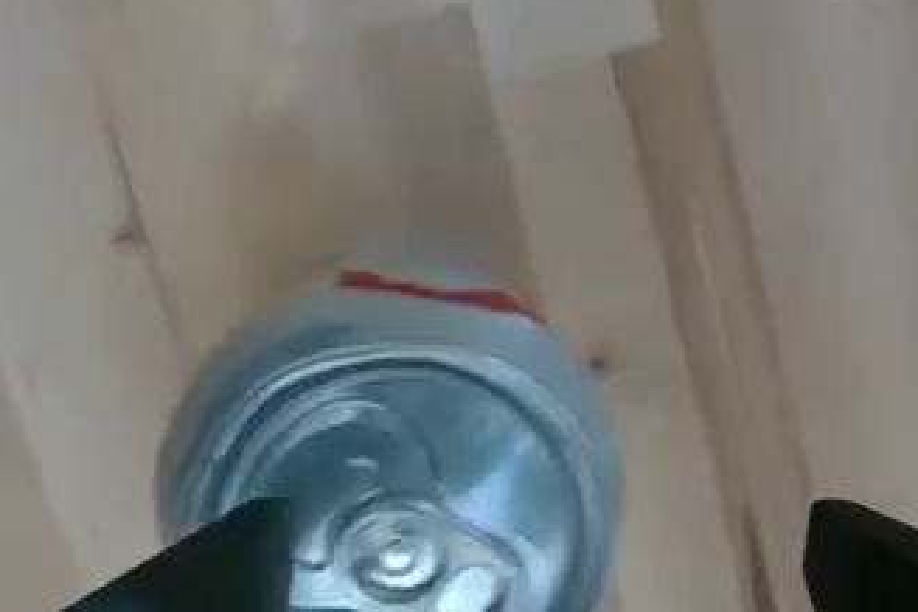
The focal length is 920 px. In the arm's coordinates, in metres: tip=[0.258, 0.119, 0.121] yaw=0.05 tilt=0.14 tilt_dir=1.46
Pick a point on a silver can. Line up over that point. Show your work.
Silver can: at (394, 546)
Going straight down, the gripper lands at: (568, 527)
Error right in the picture ≈ -0.021 m
Error up in the picture ≈ -0.001 m
Picture right, in the arm's axes = (cos(yaw), sin(yaw)) = (cos(0.05), sin(0.05)) = (0.999, 0.050)
Picture up, in the arm's axes = (-sin(yaw), cos(yaw)) = (-0.050, 0.999)
Move = error right × picture right + error up × picture up = -0.021 × (0.999, 0.050) + (-0.001) × (-0.050, 0.999) = (-0.021, -0.002) m
New position = tip + move = (0.258, 0.119) + (-0.021, -0.002) = (0.237, 0.117) m
Length of the move = √((-0.021)² + (-0.002)²) = 0.021 m
Lined up before moving (within 0.02 m)? 0.021 ≥ 0.02, so no
